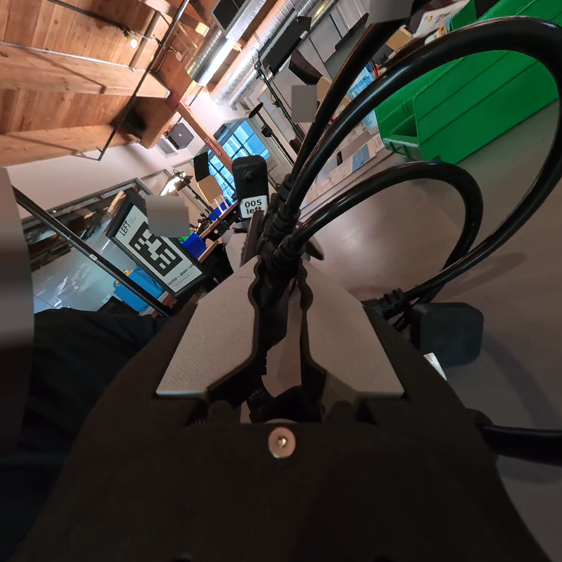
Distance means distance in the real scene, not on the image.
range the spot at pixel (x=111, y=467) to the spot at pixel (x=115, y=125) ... 6.04 m
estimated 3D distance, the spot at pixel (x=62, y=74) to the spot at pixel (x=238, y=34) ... 2.47 m
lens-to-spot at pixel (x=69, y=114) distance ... 3.54 m
